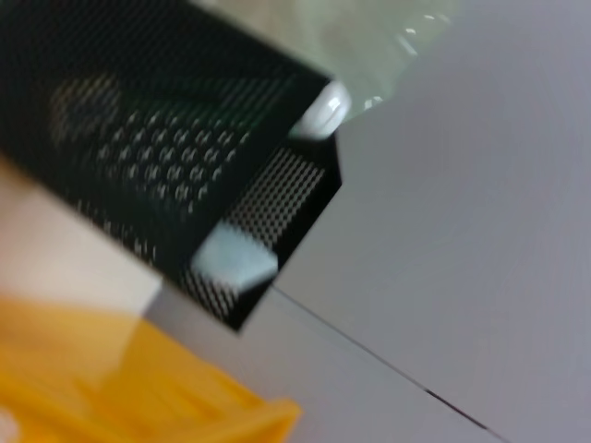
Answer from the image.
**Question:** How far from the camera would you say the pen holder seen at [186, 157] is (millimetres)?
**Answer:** 155

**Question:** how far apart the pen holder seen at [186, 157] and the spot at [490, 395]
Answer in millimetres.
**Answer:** 275

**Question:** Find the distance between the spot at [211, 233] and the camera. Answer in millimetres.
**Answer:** 146

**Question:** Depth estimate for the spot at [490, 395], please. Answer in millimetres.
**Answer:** 349

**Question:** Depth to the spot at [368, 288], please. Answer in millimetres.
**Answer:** 383

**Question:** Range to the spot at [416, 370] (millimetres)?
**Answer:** 363

